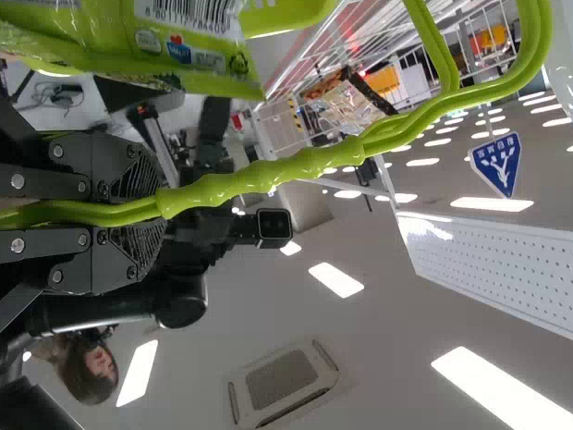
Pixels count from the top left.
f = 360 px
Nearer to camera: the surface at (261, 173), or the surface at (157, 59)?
The surface at (261, 173).
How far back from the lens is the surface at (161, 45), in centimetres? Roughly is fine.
21 centimeters.
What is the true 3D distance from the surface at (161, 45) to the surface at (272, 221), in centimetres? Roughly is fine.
26 centimeters.
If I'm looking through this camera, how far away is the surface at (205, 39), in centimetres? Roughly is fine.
22 centimeters.
